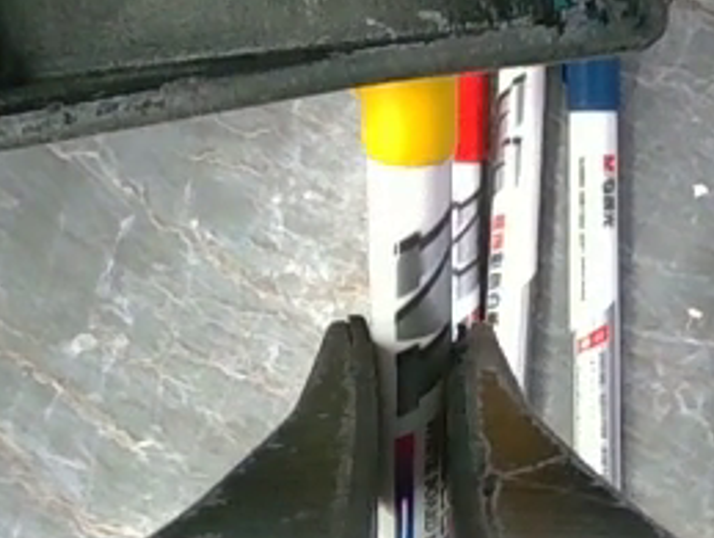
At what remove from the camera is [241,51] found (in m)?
0.107

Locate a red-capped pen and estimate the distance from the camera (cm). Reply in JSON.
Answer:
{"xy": [475, 205], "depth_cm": 23.2}

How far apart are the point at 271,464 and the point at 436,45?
4.2 cm

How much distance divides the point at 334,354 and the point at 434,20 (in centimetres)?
4.5

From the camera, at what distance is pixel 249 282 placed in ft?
0.874

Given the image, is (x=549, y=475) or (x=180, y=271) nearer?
(x=549, y=475)

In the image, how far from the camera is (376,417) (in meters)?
0.109

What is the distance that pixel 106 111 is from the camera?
0.107 metres

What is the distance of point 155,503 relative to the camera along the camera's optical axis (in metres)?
0.287

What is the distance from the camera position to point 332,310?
0.846 ft

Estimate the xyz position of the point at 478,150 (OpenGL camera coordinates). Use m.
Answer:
(0.026, 0.026, -0.230)

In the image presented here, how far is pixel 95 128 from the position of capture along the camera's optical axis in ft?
0.353

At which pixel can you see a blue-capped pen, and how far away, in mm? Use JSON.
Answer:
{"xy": [594, 233], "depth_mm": 220}

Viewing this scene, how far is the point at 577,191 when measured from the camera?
220mm

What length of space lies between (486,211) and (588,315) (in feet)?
0.105

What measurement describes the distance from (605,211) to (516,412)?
119 mm

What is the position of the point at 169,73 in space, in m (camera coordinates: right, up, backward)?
(-0.018, 0.019, -0.108)

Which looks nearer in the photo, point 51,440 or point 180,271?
point 180,271

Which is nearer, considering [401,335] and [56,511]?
[401,335]
